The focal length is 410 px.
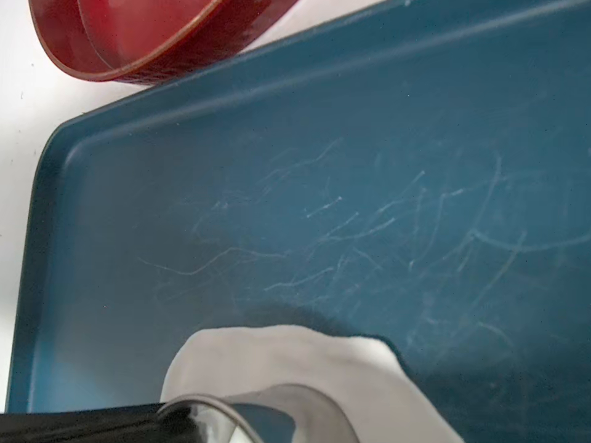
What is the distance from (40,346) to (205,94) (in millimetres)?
179

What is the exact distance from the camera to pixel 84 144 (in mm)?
256

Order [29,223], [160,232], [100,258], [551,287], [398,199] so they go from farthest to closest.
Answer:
1. [29,223]
2. [100,258]
3. [160,232]
4. [398,199]
5. [551,287]

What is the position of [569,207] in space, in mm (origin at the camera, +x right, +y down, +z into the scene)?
(63, -3, 90)

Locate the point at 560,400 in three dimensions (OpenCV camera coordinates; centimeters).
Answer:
(5.9, 3.7, 8.3)

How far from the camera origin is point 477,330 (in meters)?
0.097

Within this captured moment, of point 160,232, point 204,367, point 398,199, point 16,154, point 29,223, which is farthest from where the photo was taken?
point 16,154

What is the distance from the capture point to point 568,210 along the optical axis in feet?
0.294

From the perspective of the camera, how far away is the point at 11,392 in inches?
9.78

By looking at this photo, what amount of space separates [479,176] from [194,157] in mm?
120

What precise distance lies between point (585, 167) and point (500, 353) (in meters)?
0.044

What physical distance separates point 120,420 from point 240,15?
0.437ft

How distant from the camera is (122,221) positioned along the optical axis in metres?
0.215

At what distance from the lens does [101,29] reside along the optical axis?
0.855 feet

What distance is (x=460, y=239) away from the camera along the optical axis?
10.5 centimetres

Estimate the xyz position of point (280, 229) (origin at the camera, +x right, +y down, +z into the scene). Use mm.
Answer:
(-4, 3, 145)

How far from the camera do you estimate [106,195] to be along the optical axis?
229 mm

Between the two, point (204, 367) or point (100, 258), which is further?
point (100, 258)

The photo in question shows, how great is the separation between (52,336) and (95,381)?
55 mm

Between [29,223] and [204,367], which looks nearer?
[204,367]

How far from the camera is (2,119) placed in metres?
0.369

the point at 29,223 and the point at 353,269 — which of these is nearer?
the point at 353,269

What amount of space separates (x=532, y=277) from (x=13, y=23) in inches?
17.33
